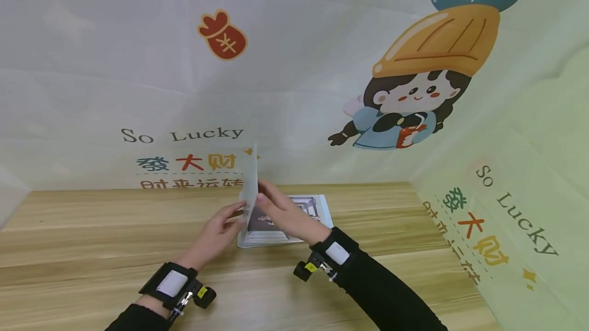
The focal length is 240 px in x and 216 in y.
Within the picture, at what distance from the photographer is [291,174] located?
25.44 inches

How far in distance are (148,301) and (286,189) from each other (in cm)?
40.6

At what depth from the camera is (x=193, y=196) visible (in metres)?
0.62

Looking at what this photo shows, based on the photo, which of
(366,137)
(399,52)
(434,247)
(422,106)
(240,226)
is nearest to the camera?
(399,52)

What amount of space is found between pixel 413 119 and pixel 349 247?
34.7 centimetres

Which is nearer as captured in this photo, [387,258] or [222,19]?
[222,19]

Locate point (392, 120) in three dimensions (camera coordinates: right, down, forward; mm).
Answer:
(199, -107, 523)

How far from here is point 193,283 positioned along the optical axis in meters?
0.36

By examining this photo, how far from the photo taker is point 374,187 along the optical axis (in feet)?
2.39

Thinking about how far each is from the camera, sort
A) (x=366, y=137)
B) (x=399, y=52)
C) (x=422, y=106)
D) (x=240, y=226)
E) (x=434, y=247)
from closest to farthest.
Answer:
(x=399, y=52) → (x=240, y=226) → (x=422, y=106) → (x=366, y=137) → (x=434, y=247)

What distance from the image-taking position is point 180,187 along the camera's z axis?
0.61 metres

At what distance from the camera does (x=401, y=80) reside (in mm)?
420

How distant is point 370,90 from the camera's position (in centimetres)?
43.3

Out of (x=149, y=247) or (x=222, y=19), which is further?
(x=149, y=247)

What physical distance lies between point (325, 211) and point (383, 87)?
36.4 cm

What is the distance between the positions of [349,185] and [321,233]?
38.0 cm

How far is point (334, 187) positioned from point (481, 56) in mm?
458

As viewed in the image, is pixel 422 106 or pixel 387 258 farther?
pixel 387 258

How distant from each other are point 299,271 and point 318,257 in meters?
0.05

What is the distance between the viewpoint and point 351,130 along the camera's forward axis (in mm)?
510

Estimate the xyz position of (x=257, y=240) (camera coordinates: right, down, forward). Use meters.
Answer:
(-0.100, 0.192, 0.539)

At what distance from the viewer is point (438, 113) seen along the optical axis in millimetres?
531

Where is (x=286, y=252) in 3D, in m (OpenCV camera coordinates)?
(-0.034, 0.228, 0.554)
